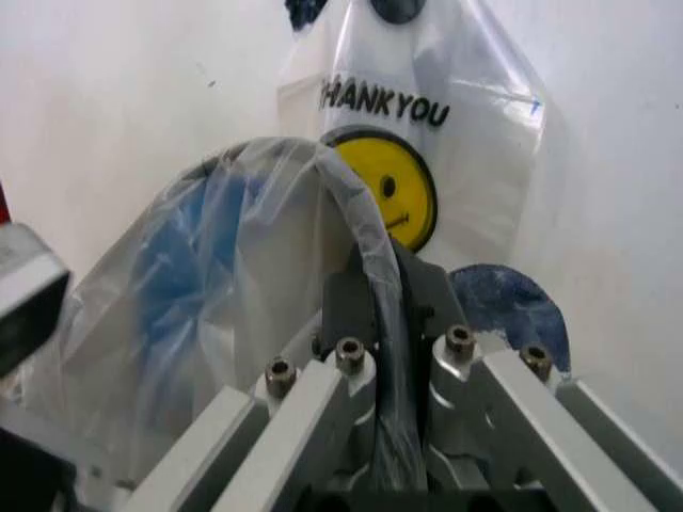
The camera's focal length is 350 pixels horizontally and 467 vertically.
Q1. Tell me the distance from the camera to the surface at column 273, row 220. Measure in mm. No need to be exact. Digits only.
A1. 152

Q2. How far would I have to move to get from the surface at column 419, row 56 to the surface at column 403, row 428 in a straight line, in mm? No need to be exact. Digits only.
A2. 306

Q3. From the camera's point of view, which is nearer: the surface at column 384, row 105 or the surface at column 403, row 428?
A3. surface at column 403, row 428

Q4. Measure how far the surface at column 543, row 207 and the surface at column 273, row 220 are from each other. Measure in mm. No need to be exact. Digits only.
A4. 301

